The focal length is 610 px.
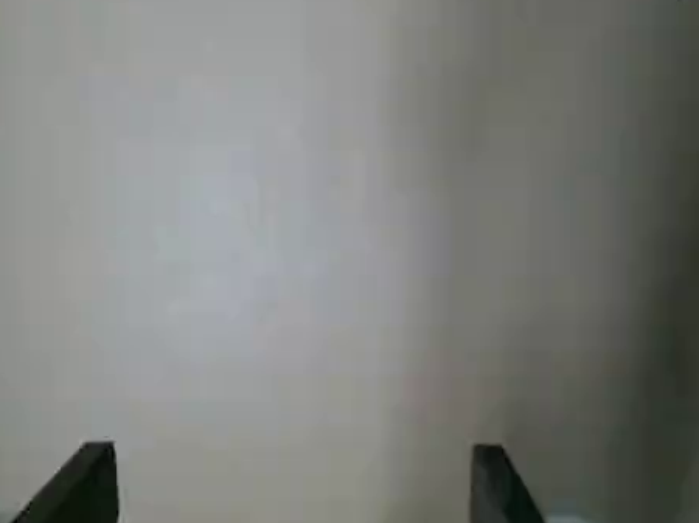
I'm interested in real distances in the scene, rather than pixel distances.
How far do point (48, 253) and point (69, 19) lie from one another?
21.4 centimetres

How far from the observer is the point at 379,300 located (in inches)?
22.81

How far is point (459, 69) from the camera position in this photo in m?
0.52

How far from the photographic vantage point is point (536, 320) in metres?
0.59

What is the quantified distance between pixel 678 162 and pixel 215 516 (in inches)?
22.90

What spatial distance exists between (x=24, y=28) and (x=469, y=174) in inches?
16.10

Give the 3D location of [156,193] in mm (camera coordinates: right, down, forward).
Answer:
(-178, -63, 548)

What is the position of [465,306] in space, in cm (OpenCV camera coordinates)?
(11.0, 4.3, 58.2)

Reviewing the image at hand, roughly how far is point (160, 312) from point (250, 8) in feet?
0.96

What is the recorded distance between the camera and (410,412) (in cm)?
61.4

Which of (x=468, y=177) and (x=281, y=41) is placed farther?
(x=468, y=177)

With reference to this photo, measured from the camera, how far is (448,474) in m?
0.64

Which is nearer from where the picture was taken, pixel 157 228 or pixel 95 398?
pixel 157 228

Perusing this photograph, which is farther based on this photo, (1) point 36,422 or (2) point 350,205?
(1) point 36,422

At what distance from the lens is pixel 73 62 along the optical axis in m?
0.51

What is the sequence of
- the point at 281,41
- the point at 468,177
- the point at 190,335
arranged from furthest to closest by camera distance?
the point at 190,335
the point at 468,177
the point at 281,41

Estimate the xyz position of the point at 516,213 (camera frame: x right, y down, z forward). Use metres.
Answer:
(0.152, -0.044, 0.556)

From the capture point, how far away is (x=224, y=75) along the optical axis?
0.52m

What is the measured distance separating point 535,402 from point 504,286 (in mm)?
130

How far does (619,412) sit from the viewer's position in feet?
2.02

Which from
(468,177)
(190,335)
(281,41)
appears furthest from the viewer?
(190,335)

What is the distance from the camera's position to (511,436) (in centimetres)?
62.3

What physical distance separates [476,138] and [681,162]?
0.609 ft
